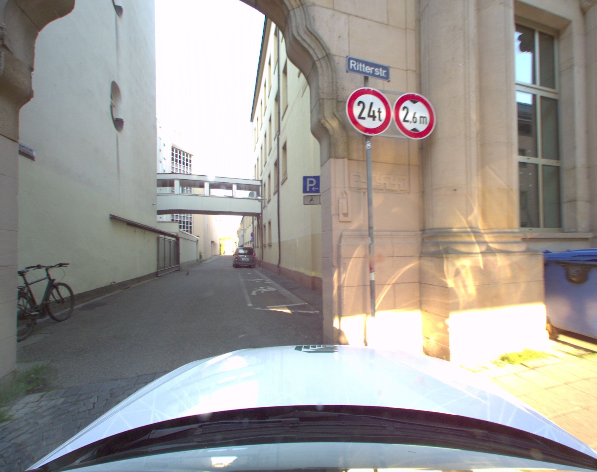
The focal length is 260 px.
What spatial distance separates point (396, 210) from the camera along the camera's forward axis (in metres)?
3.62

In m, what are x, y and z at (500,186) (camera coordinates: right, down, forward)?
(2.78, -0.67, 3.49)

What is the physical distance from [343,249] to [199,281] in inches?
354

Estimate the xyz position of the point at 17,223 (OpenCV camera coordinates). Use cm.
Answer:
(-286, -12, 284)

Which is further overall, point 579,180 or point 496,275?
point 579,180

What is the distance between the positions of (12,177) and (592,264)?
669 cm

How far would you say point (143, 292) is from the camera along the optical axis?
8289 mm

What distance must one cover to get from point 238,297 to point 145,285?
4694mm

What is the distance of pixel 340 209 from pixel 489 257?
79.0 inches

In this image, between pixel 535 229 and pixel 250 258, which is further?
pixel 250 258

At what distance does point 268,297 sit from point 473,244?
5.15 metres

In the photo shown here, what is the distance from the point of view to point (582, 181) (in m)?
4.62

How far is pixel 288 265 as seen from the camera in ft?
40.4

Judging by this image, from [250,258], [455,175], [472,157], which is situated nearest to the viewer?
[455,175]

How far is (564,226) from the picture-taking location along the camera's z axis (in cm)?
467

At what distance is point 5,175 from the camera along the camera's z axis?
2733 millimetres

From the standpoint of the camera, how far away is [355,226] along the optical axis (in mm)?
3454

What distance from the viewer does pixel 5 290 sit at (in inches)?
105

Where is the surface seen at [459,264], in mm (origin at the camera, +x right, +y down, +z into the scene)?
(1975, 342, 3122)

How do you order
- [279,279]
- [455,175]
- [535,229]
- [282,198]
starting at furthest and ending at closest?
[282,198] > [279,279] > [535,229] > [455,175]

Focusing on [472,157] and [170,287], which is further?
[170,287]

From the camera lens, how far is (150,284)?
395 inches

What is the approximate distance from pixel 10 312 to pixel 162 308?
323 cm
